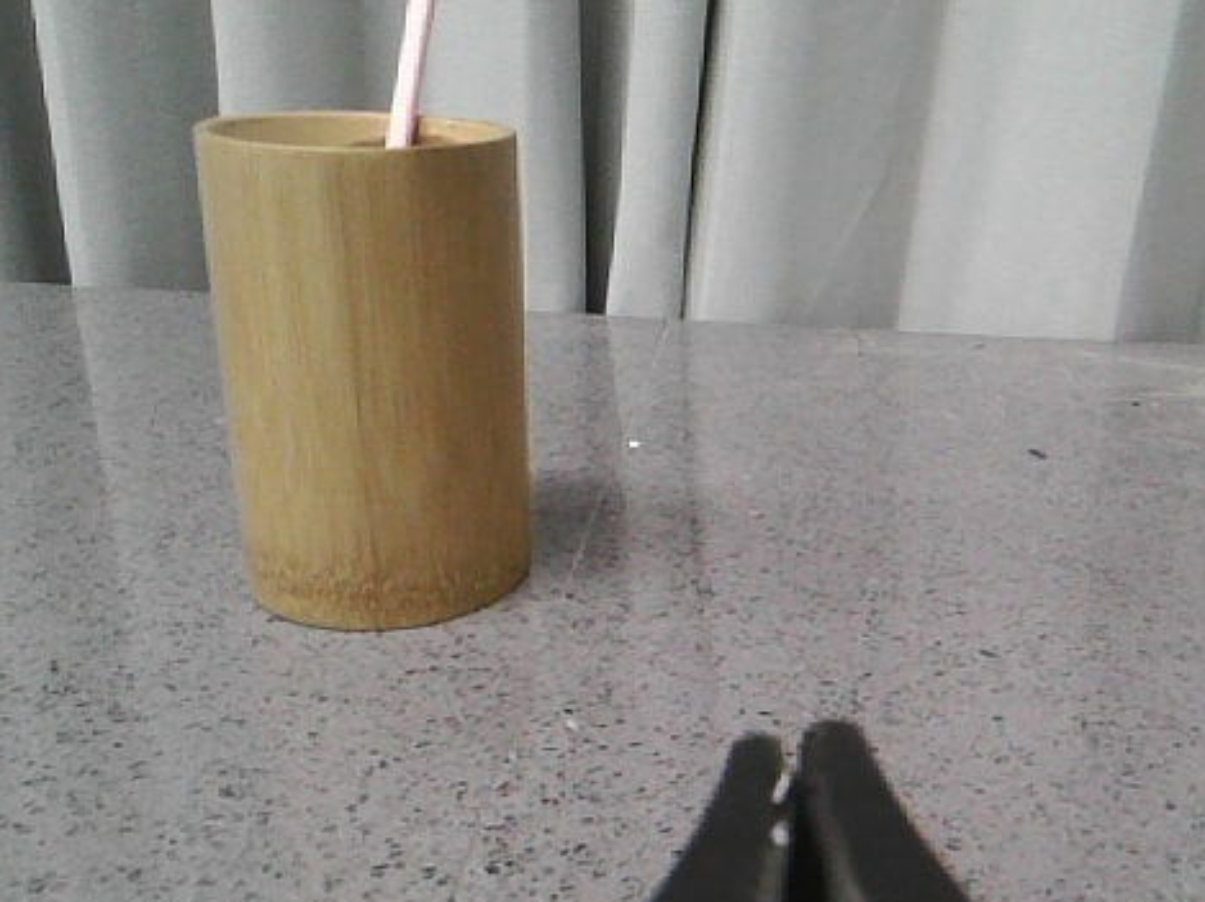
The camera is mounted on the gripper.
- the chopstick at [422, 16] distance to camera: 34.8cm
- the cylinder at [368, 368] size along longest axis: 14.8cm
